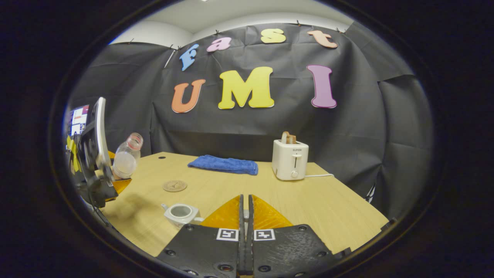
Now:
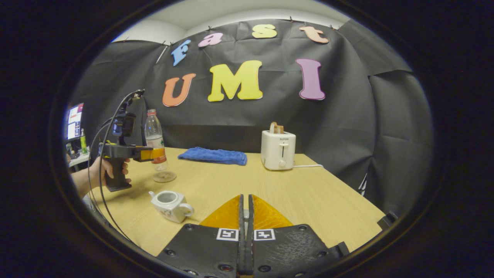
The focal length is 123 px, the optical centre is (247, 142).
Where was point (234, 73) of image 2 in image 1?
[244, 80]
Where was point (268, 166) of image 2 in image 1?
[279, 177]
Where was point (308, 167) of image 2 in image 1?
[320, 176]
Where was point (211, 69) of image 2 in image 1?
[221, 75]
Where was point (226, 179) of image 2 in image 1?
[238, 190]
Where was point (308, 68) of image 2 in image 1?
[319, 75]
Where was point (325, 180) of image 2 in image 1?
[336, 190]
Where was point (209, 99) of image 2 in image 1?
[219, 106]
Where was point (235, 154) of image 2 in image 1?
[246, 163]
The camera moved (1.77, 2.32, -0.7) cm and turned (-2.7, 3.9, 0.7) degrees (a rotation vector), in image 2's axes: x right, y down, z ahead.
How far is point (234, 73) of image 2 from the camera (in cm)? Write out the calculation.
Same point in image 1: (244, 80)
Lens distortion: too large to triangulate
Depth by eye ≈ 68.0 cm
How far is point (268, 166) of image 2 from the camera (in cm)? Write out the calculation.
Same point in image 1: (279, 177)
Lens distortion: too large to triangulate
Depth by eye ≈ 50.3 cm
